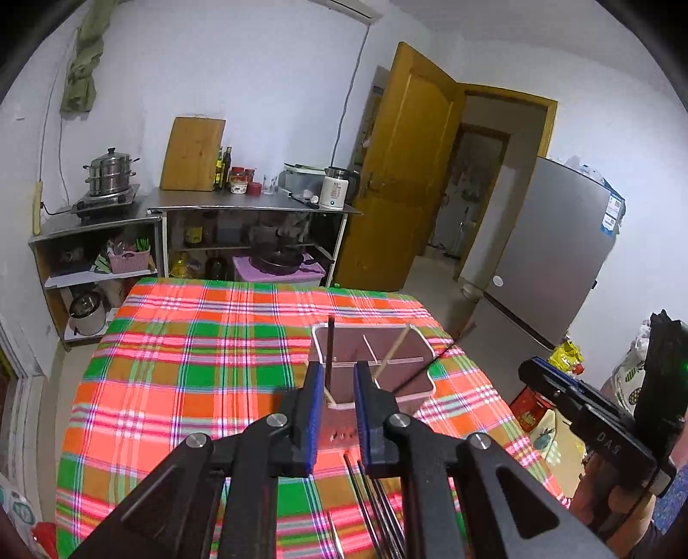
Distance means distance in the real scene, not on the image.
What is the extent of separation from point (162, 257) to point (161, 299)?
2.435 feet

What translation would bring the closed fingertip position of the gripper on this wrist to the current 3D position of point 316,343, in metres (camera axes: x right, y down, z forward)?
(-0.027, 0.011, 0.153)

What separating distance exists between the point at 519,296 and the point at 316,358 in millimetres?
1182

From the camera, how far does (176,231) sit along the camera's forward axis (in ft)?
4.163

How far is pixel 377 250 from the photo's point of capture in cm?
196.1

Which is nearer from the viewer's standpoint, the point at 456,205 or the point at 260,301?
the point at 260,301

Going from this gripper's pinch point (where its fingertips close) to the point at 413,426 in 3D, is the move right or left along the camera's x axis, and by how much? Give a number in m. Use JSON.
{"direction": "right", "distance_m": 0.023}

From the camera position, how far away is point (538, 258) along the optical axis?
959 millimetres

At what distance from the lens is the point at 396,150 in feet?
5.048

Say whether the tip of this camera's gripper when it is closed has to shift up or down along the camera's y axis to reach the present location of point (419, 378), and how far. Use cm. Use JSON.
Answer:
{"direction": "down", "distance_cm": 6.8}

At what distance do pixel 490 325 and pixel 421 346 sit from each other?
3.569ft

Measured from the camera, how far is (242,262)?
4.950 ft

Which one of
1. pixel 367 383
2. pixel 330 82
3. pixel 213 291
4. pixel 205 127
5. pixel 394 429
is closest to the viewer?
pixel 394 429

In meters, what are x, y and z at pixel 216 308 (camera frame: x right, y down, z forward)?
(-0.257, 0.015, 0.502)

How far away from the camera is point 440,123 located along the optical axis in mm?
1571

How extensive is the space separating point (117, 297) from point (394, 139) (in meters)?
1.961

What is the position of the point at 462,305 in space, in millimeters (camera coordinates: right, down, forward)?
(1257, 47, 2555)

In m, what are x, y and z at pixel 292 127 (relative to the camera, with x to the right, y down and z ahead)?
(-0.314, -1.119, 1.426)

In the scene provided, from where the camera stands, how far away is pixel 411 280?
2743 millimetres

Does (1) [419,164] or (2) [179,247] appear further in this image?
(1) [419,164]

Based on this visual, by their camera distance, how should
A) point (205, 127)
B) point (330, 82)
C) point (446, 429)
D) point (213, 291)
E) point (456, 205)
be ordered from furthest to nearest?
point (456, 205) > point (330, 82) > point (205, 127) > point (213, 291) > point (446, 429)

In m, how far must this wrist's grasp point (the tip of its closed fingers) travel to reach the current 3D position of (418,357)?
0.232

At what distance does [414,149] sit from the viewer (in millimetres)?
1607

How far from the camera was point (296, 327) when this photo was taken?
50.6cm

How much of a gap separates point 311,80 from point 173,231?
4.225 ft

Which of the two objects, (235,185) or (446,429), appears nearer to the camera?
(446,429)

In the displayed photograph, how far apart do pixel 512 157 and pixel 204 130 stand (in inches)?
118.27
